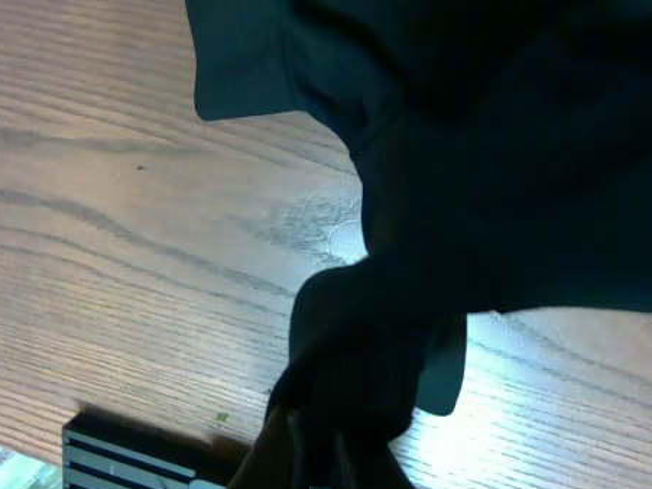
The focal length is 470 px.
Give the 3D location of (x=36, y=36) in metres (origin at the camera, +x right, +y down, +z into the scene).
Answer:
(-0.174, -0.125, 0.278)

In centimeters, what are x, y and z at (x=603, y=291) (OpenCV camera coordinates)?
(13.9, 2.4, 23.6)

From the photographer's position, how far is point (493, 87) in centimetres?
22.3

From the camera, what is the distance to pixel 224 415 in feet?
1.04

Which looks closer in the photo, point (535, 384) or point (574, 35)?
point (574, 35)

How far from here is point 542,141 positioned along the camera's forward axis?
221 mm

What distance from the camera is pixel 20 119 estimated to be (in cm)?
29.4

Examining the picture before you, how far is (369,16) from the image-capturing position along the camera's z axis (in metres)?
0.23

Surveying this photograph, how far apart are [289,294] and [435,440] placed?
5.00 inches

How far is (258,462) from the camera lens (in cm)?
6.5

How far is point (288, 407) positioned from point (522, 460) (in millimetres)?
250

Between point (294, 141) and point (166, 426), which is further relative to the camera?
point (166, 426)

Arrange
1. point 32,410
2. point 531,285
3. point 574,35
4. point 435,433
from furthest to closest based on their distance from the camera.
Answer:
point 32,410
point 435,433
point 531,285
point 574,35

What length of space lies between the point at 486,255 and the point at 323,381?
0.541 feet

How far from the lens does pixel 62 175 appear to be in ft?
0.98

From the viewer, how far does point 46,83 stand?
0.933 feet

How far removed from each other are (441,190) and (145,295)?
20.1cm

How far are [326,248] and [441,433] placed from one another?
134mm

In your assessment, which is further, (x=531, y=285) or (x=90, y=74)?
(x=90, y=74)

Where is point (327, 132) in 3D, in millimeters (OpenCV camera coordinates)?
(1, -61, 256)

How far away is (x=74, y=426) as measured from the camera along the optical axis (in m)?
0.33

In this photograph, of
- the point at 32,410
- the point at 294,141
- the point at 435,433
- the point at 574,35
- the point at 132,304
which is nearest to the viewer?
the point at 574,35

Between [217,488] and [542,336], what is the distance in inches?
8.69
